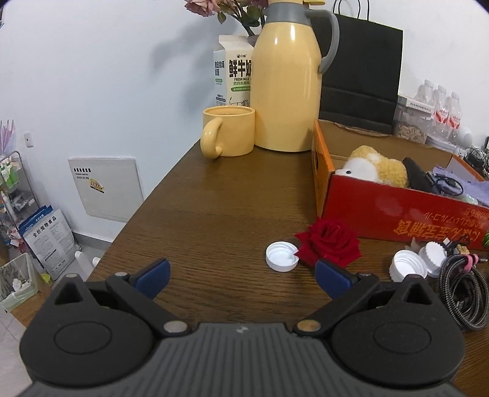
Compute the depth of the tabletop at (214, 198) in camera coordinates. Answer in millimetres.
Estimated at 292 millimetres.
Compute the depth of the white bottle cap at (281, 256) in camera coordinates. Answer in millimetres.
Estimated at 200 millimetres.
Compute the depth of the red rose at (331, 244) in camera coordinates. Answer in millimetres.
Estimated at 178 millimetres.
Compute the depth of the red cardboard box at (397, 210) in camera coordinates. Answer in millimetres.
Estimated at 195 millimetres.
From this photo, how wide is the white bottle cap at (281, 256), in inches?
Probably around 1.1 inches.
